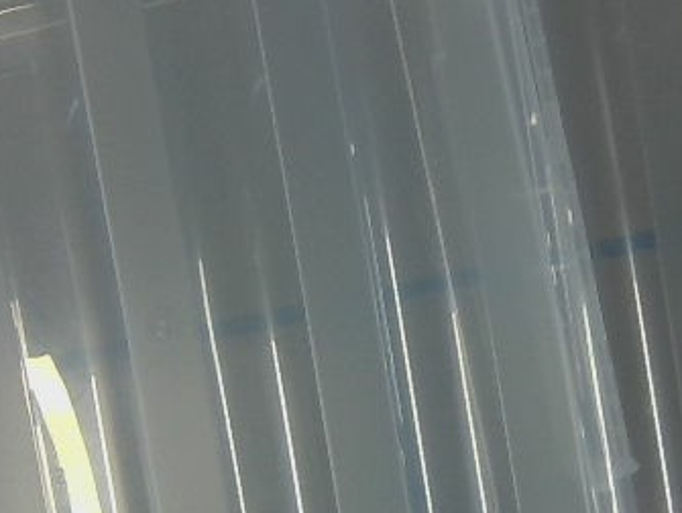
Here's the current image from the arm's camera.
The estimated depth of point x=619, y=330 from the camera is 48.8 centimetres.
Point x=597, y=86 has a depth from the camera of 48.3 centimetres.
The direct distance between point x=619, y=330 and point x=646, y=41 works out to 15.2 centimetres.
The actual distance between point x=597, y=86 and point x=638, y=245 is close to 8.6 centimetres.
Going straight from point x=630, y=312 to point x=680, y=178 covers 7.6 centimetres.
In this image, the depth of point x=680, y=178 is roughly 48.0 centimetres.
